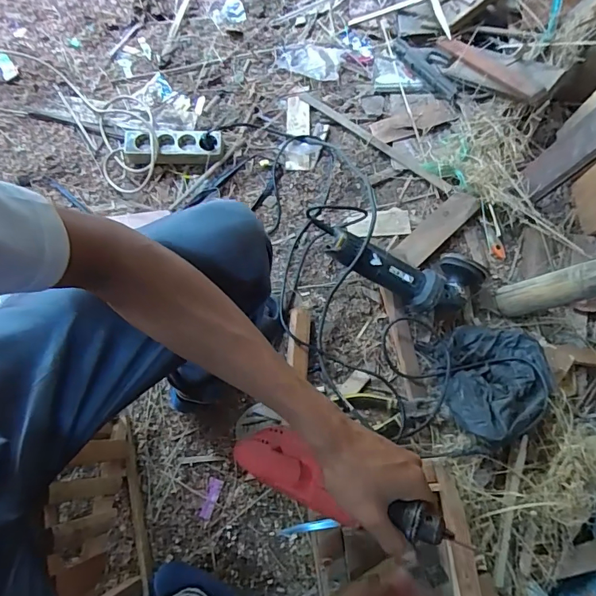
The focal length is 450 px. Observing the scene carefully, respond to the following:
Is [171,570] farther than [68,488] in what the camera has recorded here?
Yes

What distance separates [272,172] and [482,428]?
64.8 centimetres

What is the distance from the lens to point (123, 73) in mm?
1067

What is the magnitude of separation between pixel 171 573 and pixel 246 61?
3.493 feet

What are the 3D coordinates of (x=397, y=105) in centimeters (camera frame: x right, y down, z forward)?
(22.5, -43.8, 102.8)

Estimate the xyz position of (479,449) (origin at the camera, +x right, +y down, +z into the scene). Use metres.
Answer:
(0.280, 0.235, 0.699)

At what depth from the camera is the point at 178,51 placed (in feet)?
3.598

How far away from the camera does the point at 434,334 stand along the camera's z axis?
0.833 m

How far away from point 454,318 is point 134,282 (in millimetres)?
660

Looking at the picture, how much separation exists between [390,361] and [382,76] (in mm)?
675

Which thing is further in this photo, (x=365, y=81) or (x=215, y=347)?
(x=365, y=81)

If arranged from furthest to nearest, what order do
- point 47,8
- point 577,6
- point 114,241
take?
point 47,8
point 577,6
point 114,241

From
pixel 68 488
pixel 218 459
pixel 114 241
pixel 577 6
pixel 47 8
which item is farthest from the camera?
pixel 47 8

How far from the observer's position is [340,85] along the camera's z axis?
41.92 inches

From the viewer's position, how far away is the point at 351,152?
3.252 feet

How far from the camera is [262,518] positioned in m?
0.763

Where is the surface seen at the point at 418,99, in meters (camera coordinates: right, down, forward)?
(0.272, -0.449, 1.023)

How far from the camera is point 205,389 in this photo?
2.274 ft

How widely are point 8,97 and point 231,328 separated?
103.3 centimetres

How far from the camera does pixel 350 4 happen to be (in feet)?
3.789

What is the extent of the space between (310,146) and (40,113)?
0.620 meters

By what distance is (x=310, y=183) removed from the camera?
3.173ft

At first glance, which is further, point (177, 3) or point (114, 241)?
point (177, 3)
